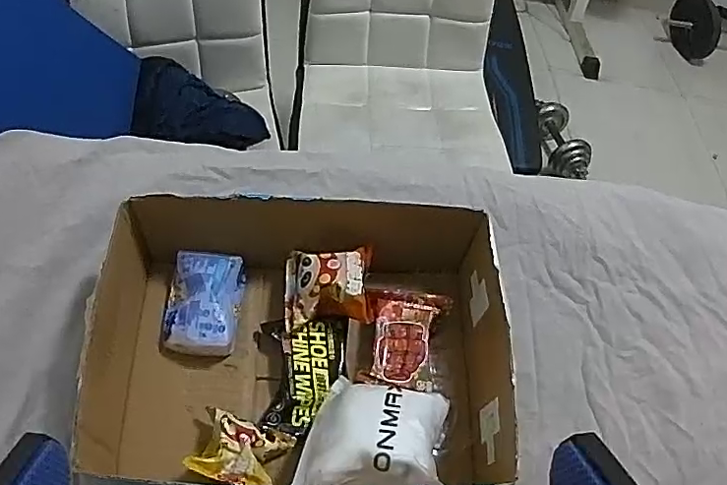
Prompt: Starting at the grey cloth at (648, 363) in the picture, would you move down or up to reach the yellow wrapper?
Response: down

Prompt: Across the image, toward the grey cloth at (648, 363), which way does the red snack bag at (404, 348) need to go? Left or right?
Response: right

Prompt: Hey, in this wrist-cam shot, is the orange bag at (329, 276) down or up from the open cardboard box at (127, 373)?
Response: up

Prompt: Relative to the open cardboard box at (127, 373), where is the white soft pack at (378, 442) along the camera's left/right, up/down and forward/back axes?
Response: right by 21.4 cm, down by 3.3 cm, back by 8.9 cm

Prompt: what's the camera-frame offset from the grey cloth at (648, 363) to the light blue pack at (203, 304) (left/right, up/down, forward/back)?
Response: left by 44.8 cm, up by 6.8 cm, back by 2.2 cm

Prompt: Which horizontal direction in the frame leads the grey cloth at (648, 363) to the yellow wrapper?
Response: left

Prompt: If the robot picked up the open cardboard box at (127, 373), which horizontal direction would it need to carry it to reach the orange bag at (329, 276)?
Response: right

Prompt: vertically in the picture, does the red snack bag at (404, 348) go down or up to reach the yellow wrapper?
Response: down

